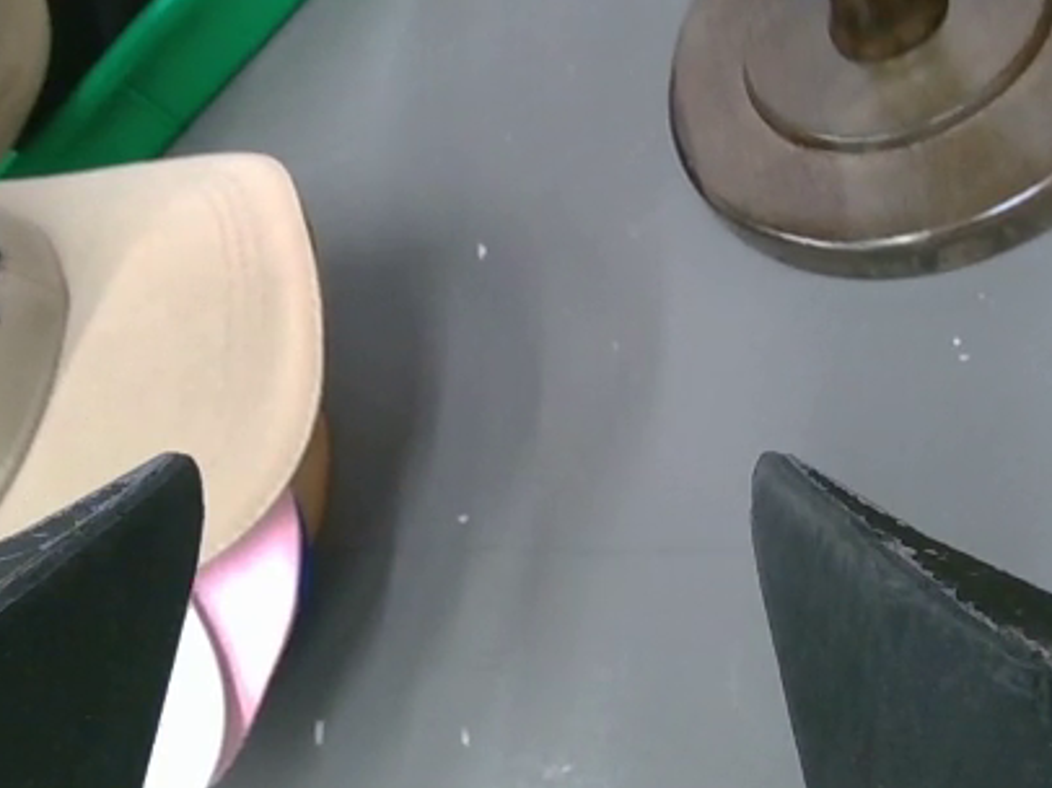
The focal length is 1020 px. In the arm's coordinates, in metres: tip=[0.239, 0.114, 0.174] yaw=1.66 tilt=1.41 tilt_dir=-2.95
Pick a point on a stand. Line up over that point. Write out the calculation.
Stand: at (928, 47)
Spot straight below the gripper: (814, 668)
Gap right in the image ≈ 0.070 m
Gap up in the image ≈ 0.162 m
Image right, in the arm's axes = (cos(yaw), sin(yaw)) = (cos(1.66), sin(1.66)) = (-0.089, 0.996)
Image up, in the arm's axes = (-sin(yaw), cos(yaw)) = (-0.996, -0.089)
Move = gap right × image right + gap up × image up = 0.070 × (-0.089, 0.996) + 0.162 × (-0.996, -0.089) = (-0.168, 0.055) m
Goal = tip + move = (0.239, 0.114) + (-0.168, 0.055) = (0.071, 0.169) m
Distance to move = √((-0.168)² + 0.055²) = 0.177 m
Lined up before moving (within 0.02 m)? 0.177 ≥ 0.02, so no
